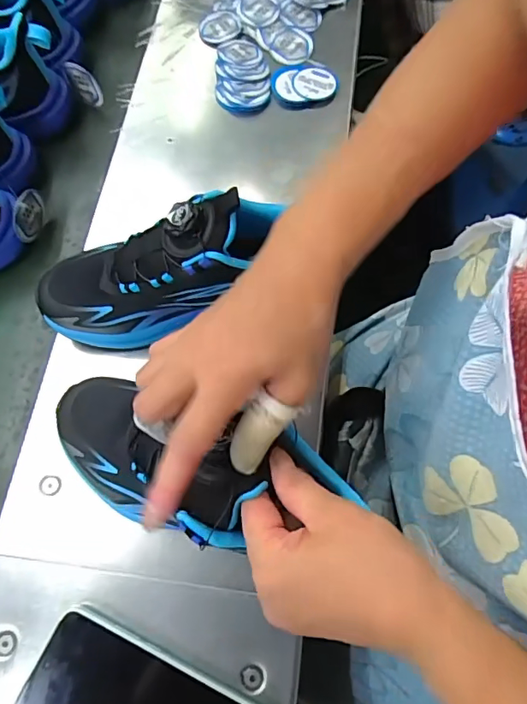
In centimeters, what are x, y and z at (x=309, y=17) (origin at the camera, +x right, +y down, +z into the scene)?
(5.3, -38.4, 56.3)

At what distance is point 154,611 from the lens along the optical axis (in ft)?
1.174

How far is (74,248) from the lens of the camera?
484mm

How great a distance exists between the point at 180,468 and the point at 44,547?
0.198 m

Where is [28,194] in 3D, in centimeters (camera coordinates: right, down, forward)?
(-22.0, -14.7, 45.9)

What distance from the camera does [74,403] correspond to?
1.137 feet

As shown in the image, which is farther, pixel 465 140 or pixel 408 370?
pixel 408 370

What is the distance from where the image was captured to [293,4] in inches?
22.18

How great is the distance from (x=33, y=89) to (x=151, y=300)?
0.963ft

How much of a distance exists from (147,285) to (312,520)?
205mm

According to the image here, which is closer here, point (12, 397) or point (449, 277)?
point (449, 277)

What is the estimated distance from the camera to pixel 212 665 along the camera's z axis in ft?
1.103

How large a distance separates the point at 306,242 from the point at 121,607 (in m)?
0.292

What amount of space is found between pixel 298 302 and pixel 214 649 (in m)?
0.260

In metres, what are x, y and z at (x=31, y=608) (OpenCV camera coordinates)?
(-0.168, 0.185, 0.353)

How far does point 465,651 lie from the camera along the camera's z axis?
0.652ft

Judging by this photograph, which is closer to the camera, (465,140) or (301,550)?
(301,550)

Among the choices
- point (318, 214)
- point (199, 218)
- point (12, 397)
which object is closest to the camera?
point (318, 214)

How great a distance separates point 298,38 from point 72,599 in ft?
1.949

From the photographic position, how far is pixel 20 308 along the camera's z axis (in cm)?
46.0

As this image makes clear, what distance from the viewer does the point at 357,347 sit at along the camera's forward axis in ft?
1.455

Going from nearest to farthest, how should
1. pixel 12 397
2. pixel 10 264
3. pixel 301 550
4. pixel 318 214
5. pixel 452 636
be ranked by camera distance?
pixel 452 636
pixel 301 550
pixel 318 214
pixel 12 397
pixel 10 264

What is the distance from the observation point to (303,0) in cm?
56.8
